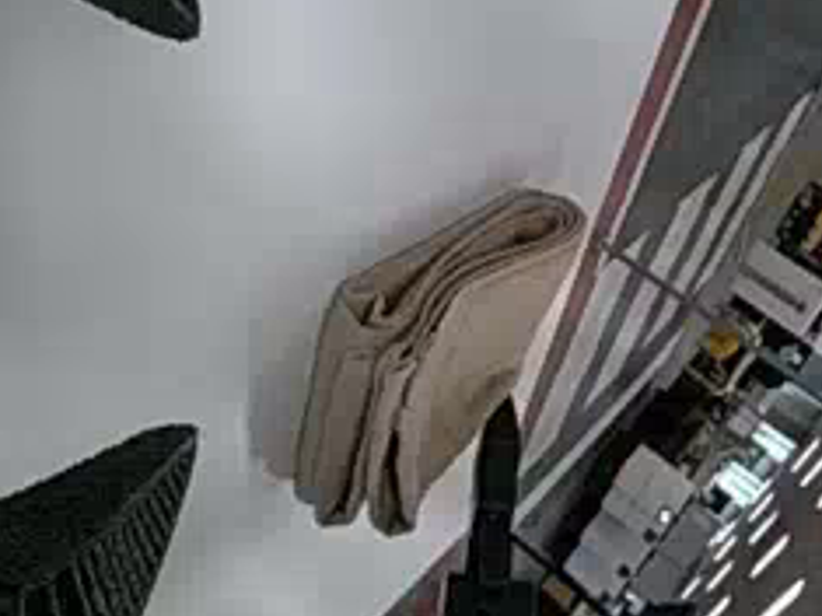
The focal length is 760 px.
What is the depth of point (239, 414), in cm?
37.2
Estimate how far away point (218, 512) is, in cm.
41.2
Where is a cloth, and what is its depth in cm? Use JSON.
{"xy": [435, 313], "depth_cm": 40.4}
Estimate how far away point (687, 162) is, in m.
3.999
